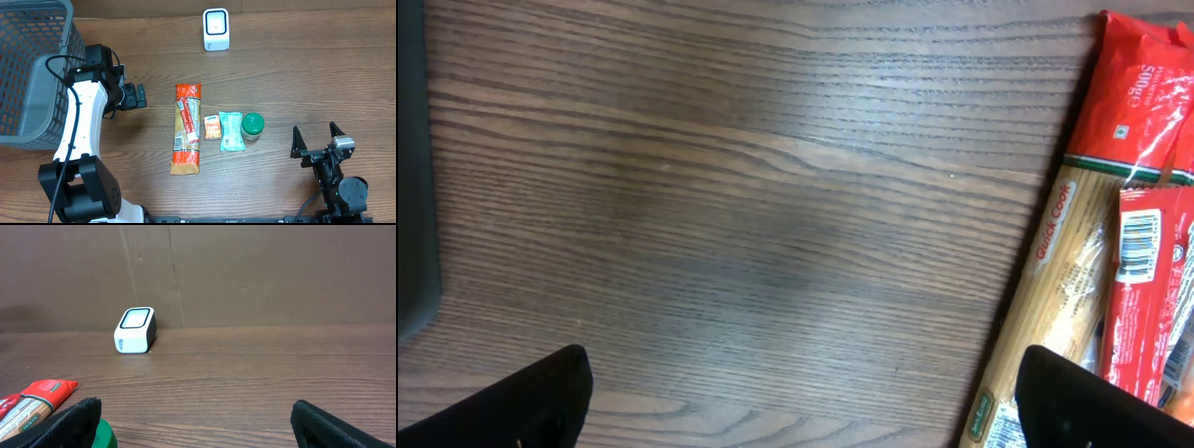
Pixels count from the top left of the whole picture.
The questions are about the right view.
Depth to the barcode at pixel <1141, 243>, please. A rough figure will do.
about 173 millimeters
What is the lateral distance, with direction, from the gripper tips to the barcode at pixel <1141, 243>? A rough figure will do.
right 150 millimeters
